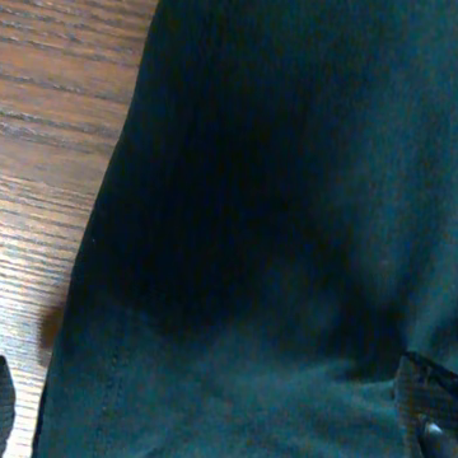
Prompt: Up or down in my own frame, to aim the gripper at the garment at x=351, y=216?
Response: It's up.

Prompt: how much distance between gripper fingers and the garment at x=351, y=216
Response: I estimate 5.1 cm.

